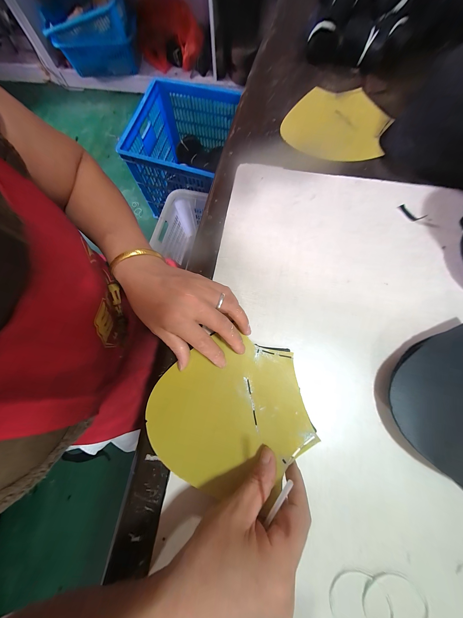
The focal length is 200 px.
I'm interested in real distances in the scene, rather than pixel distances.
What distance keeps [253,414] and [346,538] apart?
0.148 m

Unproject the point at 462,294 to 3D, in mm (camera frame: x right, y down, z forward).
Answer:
(304, -20, 258)

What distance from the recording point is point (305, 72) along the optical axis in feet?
1.262

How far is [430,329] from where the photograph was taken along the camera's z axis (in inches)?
9.77

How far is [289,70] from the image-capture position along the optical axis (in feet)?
1.271

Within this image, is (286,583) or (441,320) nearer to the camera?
(286,583)

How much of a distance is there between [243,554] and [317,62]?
719 millimetres

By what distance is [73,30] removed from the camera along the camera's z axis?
124.0 cm

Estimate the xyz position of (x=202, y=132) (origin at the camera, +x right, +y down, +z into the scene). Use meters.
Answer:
(-0.163, -0.977, 1.089)

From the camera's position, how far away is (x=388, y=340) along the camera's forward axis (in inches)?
9.72

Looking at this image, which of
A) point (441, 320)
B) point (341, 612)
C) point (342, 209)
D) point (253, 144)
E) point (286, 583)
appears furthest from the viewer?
point (253, 144)

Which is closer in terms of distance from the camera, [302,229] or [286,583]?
[286,583]

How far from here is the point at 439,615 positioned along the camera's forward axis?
0.181 m

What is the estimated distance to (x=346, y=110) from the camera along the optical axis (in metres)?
0.347

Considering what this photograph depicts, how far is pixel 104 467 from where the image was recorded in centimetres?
91.1

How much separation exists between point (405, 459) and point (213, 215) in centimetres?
38.7

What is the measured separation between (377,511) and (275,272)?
0.935 feet

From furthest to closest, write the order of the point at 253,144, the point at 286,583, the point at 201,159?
the point at 201,159, the point at 253,144, the point at 286,583

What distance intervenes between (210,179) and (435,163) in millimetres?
725

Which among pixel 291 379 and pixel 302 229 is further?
pixel 302 229

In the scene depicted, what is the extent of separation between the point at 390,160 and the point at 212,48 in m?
1.746

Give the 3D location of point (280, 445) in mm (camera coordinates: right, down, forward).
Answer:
(52, 143, 207)

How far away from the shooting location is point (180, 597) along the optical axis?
13.3 centimetres
